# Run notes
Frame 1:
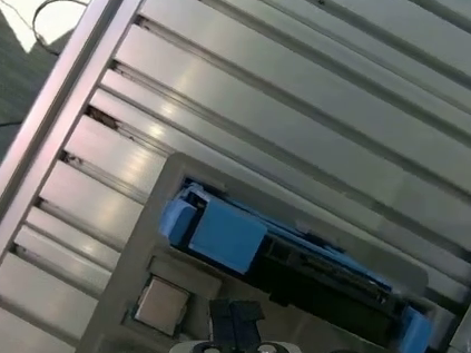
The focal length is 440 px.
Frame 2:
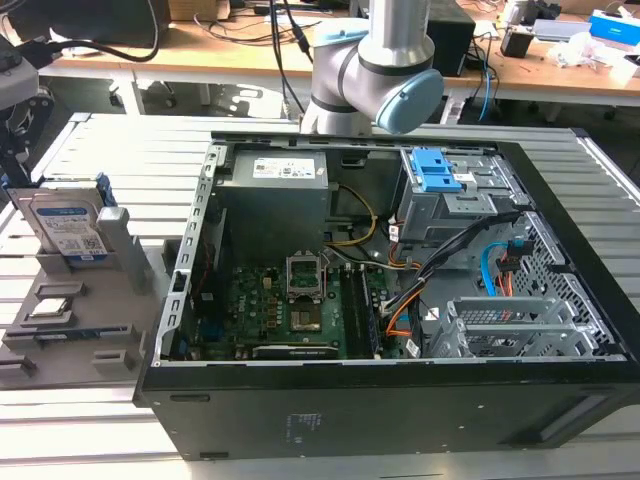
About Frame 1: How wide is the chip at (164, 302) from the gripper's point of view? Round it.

~3 cm

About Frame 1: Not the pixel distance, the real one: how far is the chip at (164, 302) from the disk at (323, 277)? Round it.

~17 cm

